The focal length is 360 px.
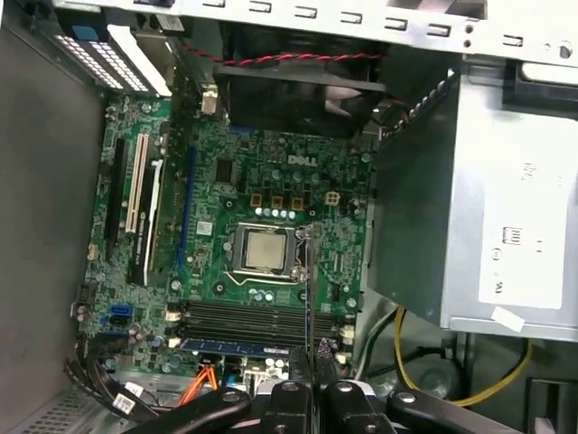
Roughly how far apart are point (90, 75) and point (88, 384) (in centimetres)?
23.9

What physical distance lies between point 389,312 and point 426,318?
4.63 inches

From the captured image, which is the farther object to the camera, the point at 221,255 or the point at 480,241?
the point at 221,255

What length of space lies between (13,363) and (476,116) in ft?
1.08

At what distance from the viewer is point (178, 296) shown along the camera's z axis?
1.036 ft

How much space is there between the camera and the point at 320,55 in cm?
18.0

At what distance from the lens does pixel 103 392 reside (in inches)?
9.78

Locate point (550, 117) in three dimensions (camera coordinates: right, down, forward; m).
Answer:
(0.140, -0.056, 0.188)

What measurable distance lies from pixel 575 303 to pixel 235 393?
0.598 feet

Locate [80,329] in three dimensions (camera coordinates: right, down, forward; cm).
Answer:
(-18.0, 9.4, 30.9)

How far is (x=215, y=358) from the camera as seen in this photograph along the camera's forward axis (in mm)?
304

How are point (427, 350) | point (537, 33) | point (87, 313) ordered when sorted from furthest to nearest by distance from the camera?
point (427, 350), point (87, 313), point (537, 33)

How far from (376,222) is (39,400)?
1.011 feet

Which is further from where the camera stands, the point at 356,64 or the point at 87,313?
the point at 87,313

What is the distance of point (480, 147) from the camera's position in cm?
18.7

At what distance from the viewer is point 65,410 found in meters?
0.27

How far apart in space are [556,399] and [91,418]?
30.4 centimetres

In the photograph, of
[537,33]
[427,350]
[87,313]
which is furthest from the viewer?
[427,350]

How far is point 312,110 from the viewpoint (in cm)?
23.1

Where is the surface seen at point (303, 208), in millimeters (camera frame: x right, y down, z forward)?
(14, -12, 323)

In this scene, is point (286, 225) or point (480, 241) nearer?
point (480, 241)

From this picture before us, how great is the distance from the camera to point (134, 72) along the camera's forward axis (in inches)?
10.79

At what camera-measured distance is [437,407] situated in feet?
0.34
